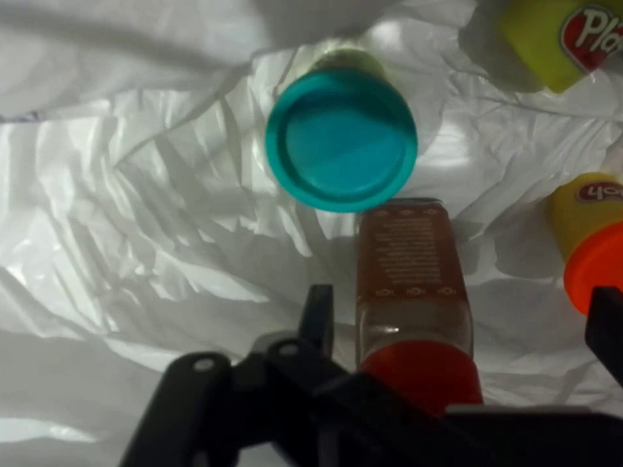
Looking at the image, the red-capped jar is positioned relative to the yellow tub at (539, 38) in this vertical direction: down.
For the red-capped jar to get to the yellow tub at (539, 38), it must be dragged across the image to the right.
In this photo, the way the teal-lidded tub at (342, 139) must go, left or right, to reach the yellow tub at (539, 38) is right.
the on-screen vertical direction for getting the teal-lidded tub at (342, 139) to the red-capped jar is down
